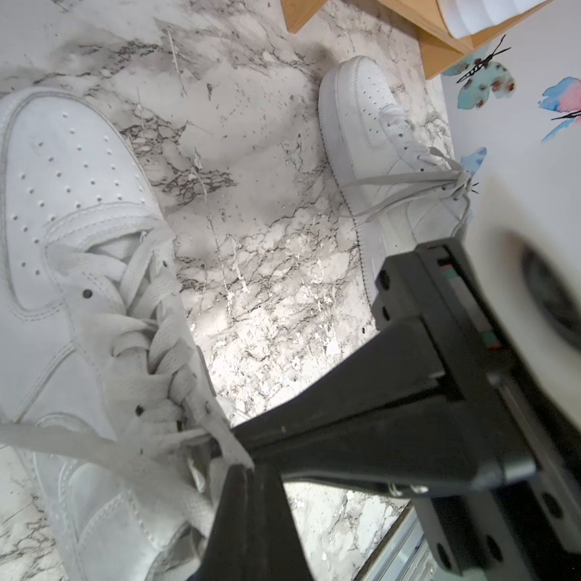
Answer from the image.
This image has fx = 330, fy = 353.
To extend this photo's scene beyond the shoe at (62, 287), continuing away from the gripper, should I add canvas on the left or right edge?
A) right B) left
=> B)
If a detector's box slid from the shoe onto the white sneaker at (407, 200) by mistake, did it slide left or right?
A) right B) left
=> A)
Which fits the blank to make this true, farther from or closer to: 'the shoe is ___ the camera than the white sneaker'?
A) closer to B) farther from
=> A)
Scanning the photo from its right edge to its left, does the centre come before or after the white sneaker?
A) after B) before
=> A)
